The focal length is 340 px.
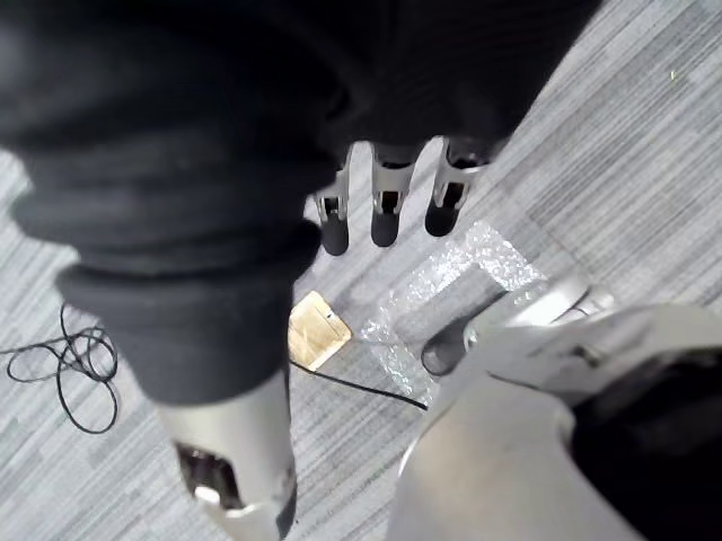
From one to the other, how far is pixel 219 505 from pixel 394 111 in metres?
0.090

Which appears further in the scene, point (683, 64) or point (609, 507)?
point (683, 64)

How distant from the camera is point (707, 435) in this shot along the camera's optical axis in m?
0.100

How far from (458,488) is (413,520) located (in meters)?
0.020

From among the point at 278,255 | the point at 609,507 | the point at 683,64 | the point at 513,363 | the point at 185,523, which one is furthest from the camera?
the point at 185,523

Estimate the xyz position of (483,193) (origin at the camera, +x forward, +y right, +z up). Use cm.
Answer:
(55.4, 21.1, 14.9)

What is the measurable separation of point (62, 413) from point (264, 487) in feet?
3.021

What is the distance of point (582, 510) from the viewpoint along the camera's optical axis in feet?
0.289

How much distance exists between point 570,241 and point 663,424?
49.6 cm

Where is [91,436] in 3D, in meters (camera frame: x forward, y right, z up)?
(0.708, -0.548, -0.318)

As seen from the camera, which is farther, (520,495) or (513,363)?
(513,363)

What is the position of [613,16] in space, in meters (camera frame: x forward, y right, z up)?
(0.529, 0.412, 0.429)

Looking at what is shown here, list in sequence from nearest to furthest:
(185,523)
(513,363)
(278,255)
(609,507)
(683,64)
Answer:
(278,255) < (609,507) < (513,363) < (683,64) < (185,523)

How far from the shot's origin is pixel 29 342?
0.752 m

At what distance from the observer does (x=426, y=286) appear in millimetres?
570

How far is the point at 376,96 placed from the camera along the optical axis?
62 mm

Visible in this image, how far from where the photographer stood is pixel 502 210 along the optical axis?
548 mm

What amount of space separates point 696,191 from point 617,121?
155 mm

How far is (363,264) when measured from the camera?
59.5 centimetres

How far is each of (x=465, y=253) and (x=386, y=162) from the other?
0.447m

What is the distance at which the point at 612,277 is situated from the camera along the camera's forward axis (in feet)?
1.695

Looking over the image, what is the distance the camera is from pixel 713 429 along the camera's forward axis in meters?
0.101

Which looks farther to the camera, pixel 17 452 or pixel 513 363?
pixel 17 452
